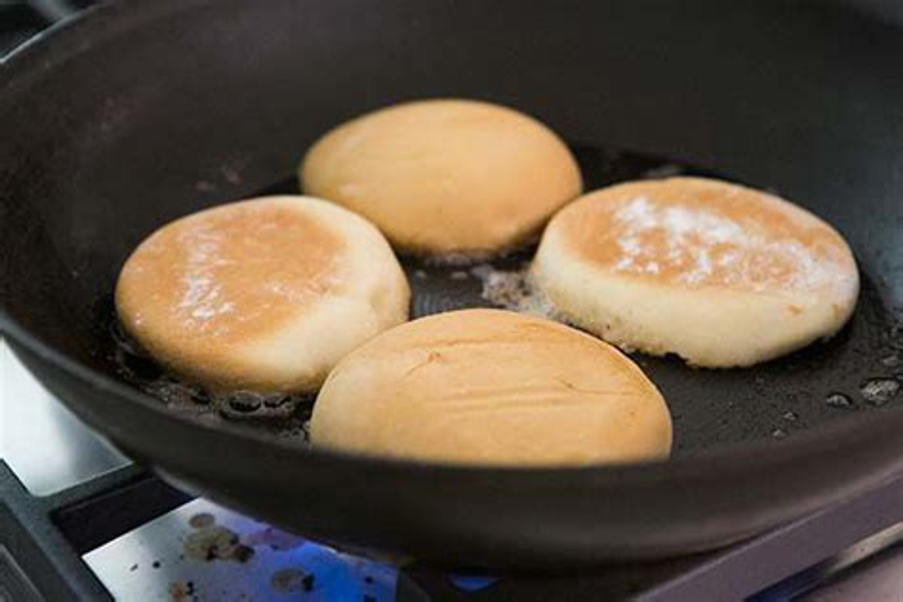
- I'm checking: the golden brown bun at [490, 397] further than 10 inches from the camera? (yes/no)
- Yes.
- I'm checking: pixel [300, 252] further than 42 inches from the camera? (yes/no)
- No.
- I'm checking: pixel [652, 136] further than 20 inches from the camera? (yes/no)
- Yes.
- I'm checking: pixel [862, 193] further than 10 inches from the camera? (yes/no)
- Yes.
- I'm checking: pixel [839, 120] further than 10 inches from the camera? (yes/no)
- Yes.
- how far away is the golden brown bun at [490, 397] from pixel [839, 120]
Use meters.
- 0.199 meters.
